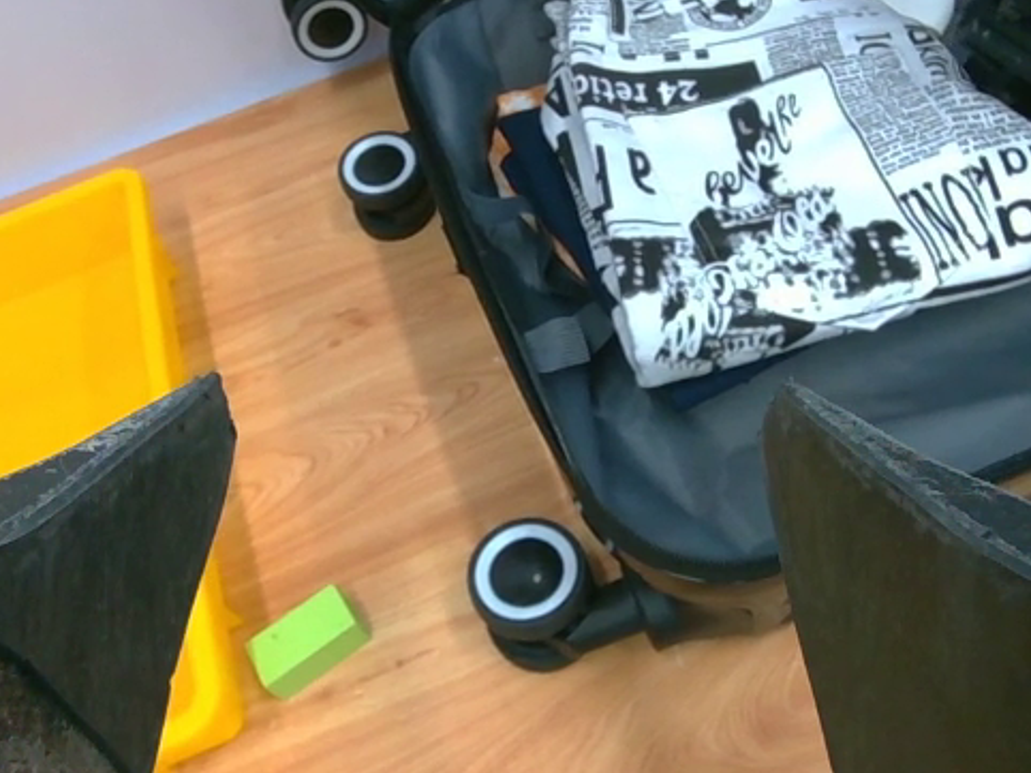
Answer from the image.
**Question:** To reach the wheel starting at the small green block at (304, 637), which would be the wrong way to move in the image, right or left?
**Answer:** left

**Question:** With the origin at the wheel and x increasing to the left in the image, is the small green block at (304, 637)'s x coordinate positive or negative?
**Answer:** positive

